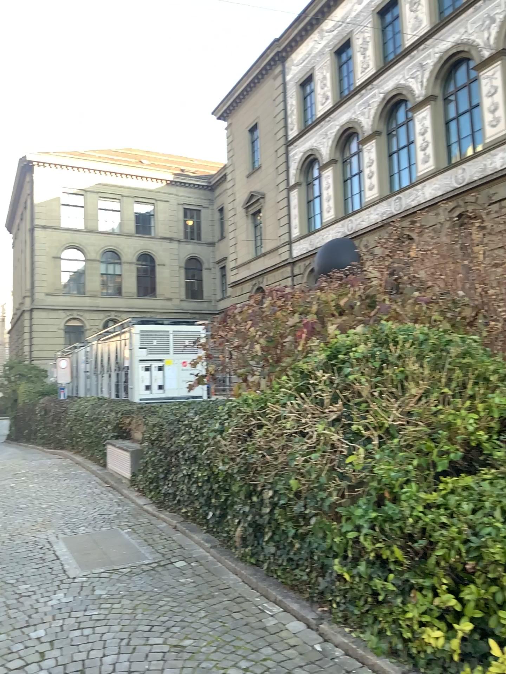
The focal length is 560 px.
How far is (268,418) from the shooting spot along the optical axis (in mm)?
4727

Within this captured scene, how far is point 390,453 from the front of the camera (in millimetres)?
3539

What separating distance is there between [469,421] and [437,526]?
2.25 ft

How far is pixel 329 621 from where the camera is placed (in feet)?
11.8

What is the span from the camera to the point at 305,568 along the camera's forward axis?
397 centimetres

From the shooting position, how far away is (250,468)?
497 cm

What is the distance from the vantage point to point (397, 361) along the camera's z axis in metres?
4.00

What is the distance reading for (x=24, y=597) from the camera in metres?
4.28

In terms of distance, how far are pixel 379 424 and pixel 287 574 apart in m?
1.37

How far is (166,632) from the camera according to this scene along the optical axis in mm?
3643

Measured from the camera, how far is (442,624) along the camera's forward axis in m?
2.88

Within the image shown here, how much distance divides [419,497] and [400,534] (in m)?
0.23

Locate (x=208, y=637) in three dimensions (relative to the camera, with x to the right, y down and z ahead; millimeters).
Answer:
(-277, 1954, 3557)

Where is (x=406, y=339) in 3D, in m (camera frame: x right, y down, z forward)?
(1.13, 0.07, 4.12)

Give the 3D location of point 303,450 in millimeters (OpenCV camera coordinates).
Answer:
(385, 908, 4219)
